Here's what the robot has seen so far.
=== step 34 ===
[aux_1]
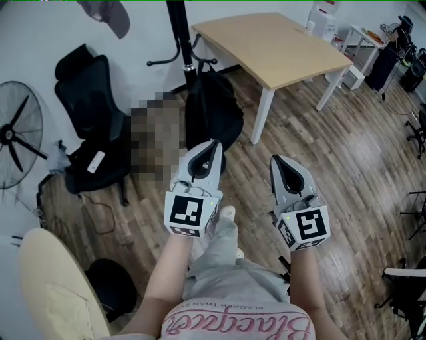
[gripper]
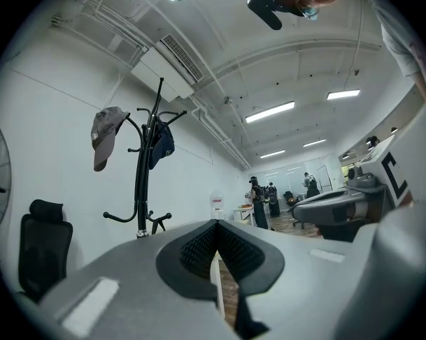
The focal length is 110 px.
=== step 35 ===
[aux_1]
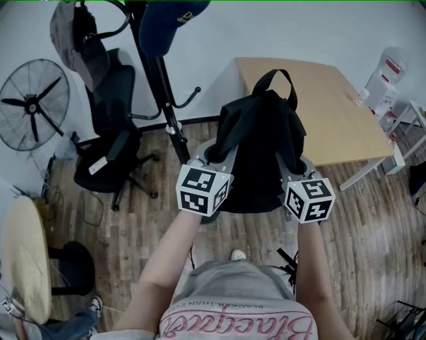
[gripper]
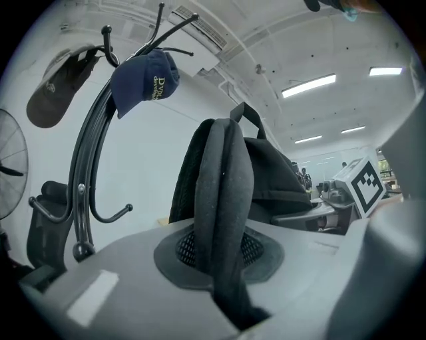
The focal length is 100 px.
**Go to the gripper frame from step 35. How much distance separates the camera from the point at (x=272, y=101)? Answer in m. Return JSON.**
{"estimate_m": 2.42}

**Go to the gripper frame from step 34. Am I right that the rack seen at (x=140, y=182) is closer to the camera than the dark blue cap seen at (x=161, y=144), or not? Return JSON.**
{"estimate": true}

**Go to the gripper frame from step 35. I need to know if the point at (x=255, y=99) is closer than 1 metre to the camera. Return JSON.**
{"estimate": false}

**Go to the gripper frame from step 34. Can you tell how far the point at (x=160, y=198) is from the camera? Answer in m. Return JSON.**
{"estimate_m": 1.36}

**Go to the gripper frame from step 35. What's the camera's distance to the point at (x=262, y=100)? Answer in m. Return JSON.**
{"estimate_m": 2.46}

